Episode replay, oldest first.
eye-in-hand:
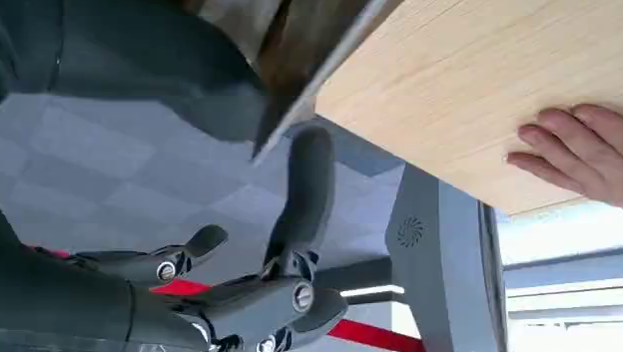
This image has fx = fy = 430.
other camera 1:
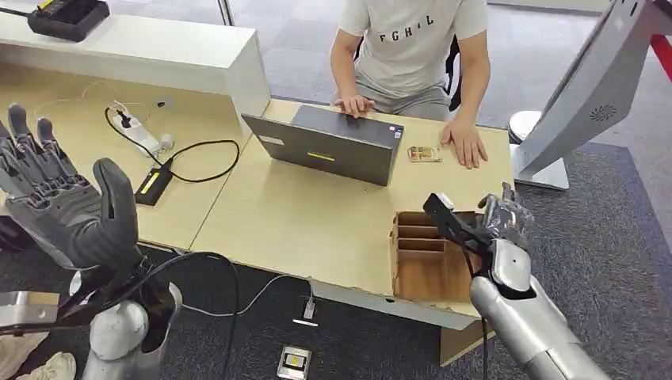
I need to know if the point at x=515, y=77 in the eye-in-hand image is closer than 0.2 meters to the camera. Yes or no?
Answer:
no
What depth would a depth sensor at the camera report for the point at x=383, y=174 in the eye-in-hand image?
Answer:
I'd say 2.05 meters.
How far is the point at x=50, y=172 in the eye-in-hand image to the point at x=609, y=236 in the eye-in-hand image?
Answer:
Looks like 3.14 meters.
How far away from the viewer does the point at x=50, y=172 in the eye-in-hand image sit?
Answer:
The camera is 2.22 meters from the point at x=50, y=172 in the eye-in-hand image.
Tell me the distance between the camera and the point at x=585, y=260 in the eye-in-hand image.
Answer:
Depth: 2.94 meters.
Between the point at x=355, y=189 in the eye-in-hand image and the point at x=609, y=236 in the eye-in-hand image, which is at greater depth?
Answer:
The point at x=609, y=236 in the eye-in-hand image is the more distant one.
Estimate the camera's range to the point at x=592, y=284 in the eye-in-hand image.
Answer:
It's 2.91 meters away.
